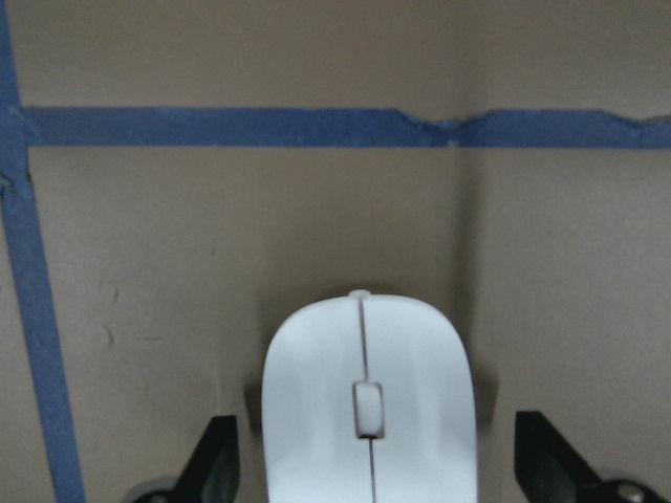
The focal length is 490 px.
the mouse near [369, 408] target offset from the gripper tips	left: 0.3 cm, up: 2.1 cm, back: 3.2 cm
